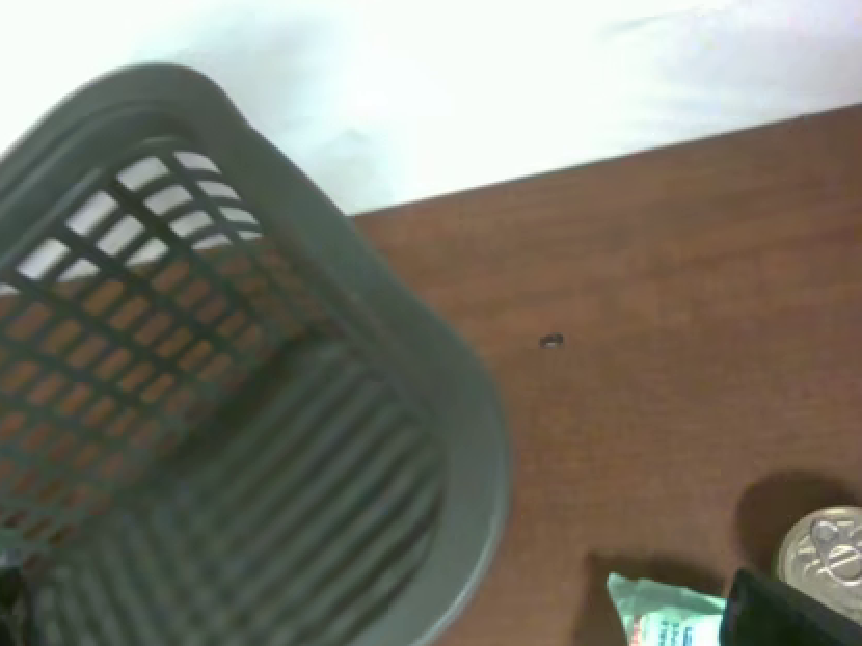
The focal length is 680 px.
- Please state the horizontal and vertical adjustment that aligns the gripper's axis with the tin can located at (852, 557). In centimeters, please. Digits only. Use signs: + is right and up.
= 25.9, -18.5
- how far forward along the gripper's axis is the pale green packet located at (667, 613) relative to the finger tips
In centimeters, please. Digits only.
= 21.4
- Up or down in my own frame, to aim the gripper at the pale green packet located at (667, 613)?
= down
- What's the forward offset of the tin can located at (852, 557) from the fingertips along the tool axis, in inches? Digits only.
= 8.7
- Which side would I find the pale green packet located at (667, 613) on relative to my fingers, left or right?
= right
